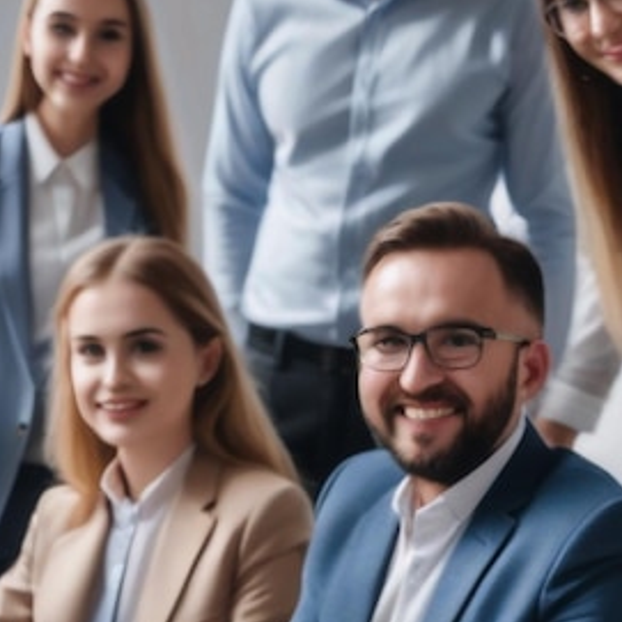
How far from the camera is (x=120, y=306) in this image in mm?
2333

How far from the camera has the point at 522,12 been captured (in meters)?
2.94

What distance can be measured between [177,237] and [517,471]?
1.39 metres

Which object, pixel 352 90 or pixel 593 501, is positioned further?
pixel 352 90

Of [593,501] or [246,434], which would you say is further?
[246,434]

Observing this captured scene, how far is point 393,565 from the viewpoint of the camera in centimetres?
183

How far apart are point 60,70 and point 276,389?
582 mm

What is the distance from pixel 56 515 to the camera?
2.35 meters

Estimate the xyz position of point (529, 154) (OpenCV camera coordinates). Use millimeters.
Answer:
(332, -237, 2978)

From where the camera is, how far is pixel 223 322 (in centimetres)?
239

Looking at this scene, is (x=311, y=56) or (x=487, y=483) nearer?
(x=487, y=483)

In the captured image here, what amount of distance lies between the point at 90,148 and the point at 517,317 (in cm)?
135

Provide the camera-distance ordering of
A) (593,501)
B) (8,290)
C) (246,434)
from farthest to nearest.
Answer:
(8,290) → (246,434) → (593,501)

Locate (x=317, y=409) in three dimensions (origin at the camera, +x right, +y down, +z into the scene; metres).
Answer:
(0.01, 0.15, 2.97)

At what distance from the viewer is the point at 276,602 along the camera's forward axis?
2.14 metres

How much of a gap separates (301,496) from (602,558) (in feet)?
2.05

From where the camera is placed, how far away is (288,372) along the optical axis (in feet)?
9.90

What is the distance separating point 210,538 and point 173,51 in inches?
107

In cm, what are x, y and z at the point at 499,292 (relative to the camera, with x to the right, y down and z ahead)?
(18, -2, 184)

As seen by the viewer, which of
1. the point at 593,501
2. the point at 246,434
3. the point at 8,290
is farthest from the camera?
the point at 8,290

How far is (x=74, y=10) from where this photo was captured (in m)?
2.97

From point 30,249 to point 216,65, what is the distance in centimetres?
186

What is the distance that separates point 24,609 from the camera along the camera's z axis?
229 centimetres
